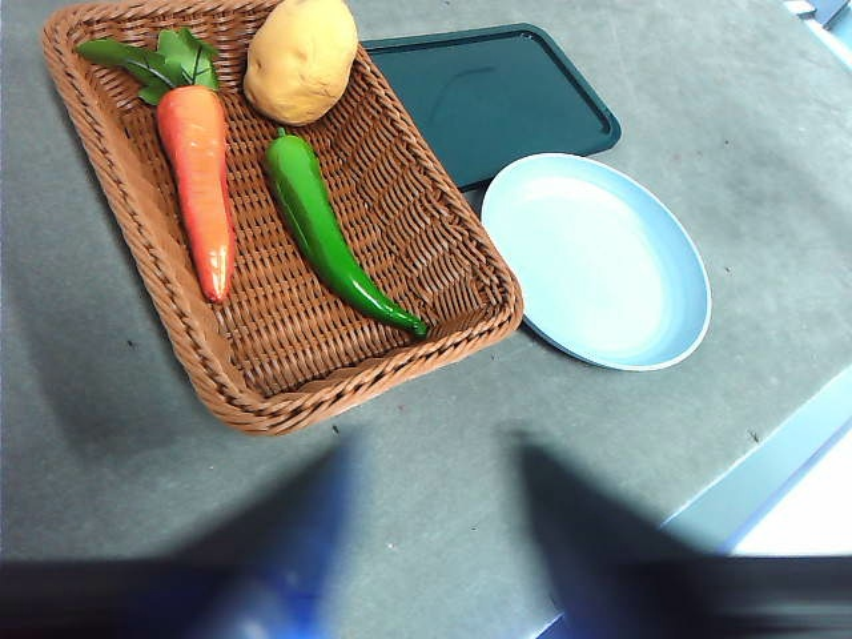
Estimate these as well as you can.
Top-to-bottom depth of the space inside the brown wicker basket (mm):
54
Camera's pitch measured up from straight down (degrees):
35
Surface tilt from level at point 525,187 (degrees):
44
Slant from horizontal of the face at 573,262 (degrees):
0
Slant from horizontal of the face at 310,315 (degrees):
1
